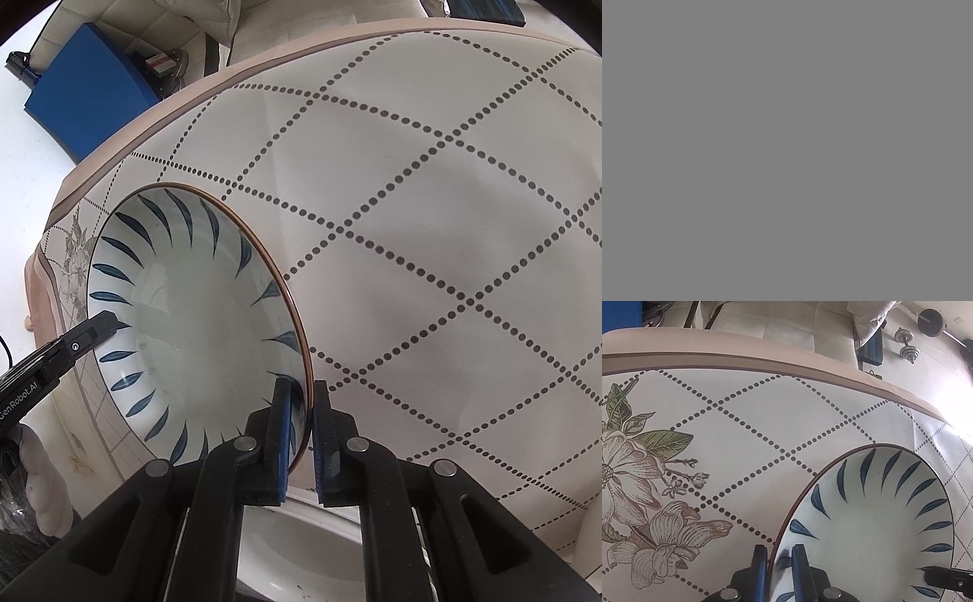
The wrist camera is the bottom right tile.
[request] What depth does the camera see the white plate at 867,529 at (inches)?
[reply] approximately 6.0 inches
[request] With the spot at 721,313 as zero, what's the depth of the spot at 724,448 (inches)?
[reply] approximately -14.2 inches
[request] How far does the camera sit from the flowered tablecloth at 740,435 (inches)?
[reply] approximately 6.0 inches
